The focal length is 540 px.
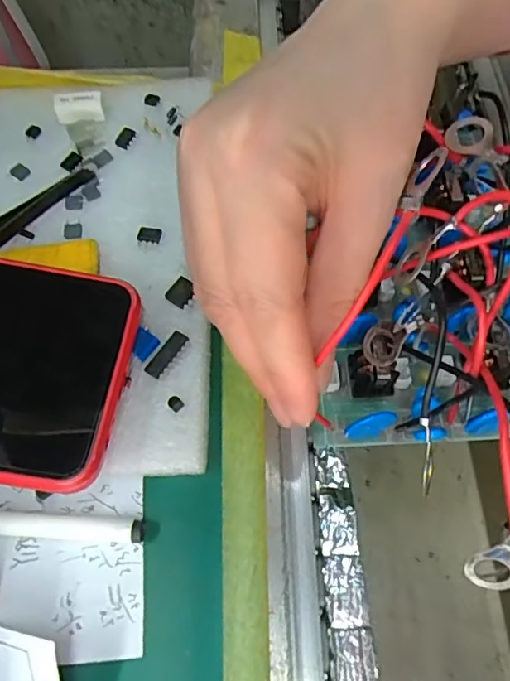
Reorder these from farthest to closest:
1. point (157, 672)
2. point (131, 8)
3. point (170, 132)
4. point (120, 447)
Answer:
point (131, 8) > point (170, 132) > point (120, 447) > point (157, 672)

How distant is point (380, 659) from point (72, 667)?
6.43 inches

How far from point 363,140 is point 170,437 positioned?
4.43 inches

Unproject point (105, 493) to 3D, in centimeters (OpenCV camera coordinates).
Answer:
(-5.2, 5.4, 19.1)

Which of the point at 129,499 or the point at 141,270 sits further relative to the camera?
the point at 141,270

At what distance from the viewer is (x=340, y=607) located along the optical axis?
271mm

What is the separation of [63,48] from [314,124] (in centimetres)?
48.9

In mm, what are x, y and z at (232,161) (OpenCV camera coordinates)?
(-5, -42, 129)

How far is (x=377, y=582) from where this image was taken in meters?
0.281

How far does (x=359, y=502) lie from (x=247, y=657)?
147 millimetres

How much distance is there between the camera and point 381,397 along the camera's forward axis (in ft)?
0.705

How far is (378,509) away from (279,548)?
0.131 metres

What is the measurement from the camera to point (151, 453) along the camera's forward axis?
186 millimetres

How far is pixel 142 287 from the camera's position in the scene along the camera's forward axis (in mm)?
216

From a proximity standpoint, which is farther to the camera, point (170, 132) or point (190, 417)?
point (170, 132)

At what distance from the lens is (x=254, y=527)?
0.586ft

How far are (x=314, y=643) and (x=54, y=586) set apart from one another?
0.087 meters

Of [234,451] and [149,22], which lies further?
[149,22]

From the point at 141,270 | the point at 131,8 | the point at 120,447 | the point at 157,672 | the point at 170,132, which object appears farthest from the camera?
the point at 131,8

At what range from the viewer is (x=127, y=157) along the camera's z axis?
0.244 metres

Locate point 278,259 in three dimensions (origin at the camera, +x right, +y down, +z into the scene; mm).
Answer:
(6, -20, 134)

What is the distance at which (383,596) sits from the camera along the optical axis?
0.279 m

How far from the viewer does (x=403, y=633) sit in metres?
0.272
